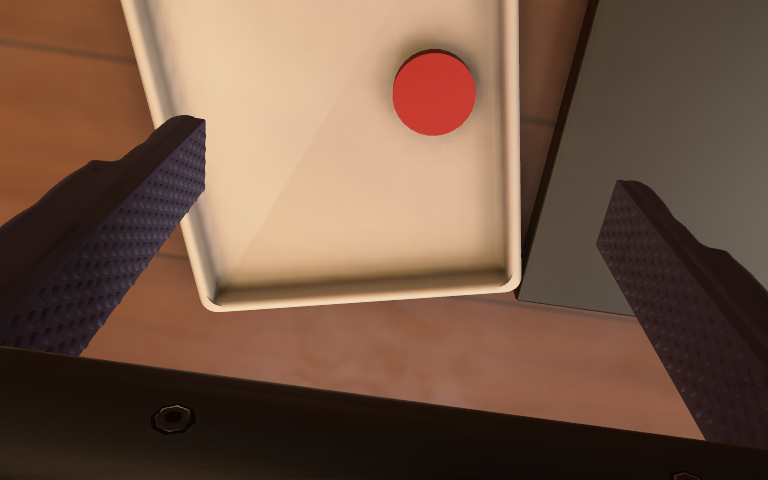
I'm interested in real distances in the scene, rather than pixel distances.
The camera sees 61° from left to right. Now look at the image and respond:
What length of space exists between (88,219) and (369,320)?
0.759ft

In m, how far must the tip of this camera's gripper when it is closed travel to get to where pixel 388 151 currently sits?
0.098

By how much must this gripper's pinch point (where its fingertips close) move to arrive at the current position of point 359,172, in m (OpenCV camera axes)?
(-0.019, -0.014, 0.101)

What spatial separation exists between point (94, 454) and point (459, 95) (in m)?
0.238

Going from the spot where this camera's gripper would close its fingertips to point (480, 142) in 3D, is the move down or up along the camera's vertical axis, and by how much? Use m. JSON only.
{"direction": "up", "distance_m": 0.027}

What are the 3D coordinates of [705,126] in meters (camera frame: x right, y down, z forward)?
(0.141, -0.050, 0.284)

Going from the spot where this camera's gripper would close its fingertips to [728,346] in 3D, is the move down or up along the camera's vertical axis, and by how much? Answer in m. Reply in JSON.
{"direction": "down", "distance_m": 0.039}

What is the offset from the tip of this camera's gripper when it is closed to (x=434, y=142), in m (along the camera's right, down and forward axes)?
(0.016, -0.027, 0.093)

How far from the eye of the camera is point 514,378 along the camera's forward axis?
0.366 meters

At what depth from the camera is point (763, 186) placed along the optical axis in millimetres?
296

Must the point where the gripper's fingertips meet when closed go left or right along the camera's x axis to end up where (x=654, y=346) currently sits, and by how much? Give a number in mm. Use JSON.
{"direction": "right", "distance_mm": 60}

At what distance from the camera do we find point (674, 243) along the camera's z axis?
164 millimetres

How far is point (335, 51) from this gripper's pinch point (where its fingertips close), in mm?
104

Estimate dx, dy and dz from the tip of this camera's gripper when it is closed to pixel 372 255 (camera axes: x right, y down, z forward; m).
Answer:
(-0.013, 0.026, 0.120)

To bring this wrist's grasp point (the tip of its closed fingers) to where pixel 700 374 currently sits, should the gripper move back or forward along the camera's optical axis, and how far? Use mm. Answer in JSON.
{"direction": "back", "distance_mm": 69}

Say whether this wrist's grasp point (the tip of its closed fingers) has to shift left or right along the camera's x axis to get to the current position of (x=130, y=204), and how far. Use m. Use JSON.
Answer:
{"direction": "left", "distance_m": 0.065}

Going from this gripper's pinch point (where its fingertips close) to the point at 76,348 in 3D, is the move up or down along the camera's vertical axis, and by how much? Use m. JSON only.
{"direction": "down", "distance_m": 0.039}

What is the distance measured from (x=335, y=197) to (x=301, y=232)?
26mm

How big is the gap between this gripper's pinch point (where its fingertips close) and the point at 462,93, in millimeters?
89

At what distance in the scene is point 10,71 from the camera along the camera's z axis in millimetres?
298
